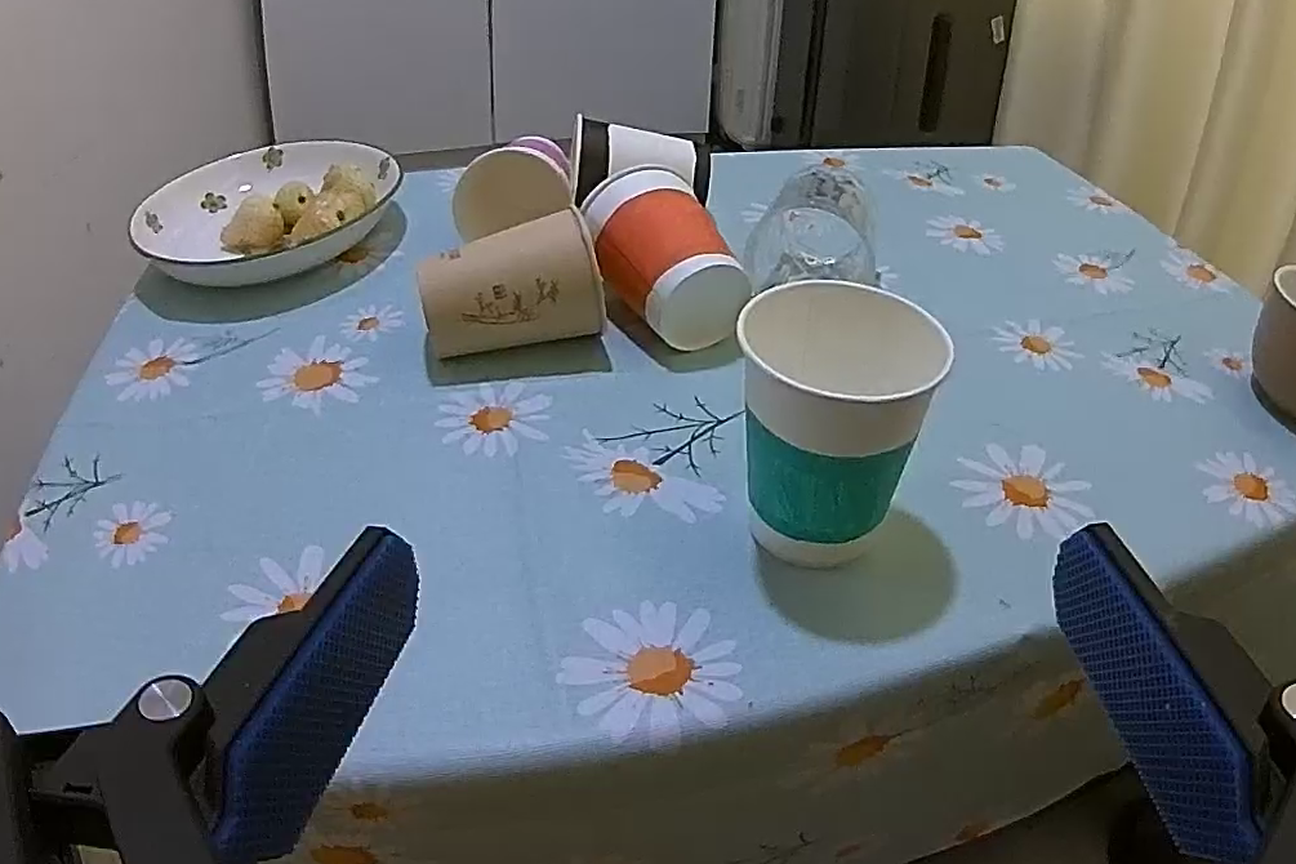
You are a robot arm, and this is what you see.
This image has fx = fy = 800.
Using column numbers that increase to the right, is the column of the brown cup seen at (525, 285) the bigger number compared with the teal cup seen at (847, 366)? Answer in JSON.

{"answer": "no"}

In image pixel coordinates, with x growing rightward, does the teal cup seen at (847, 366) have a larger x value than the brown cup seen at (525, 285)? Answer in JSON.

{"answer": "yes"}

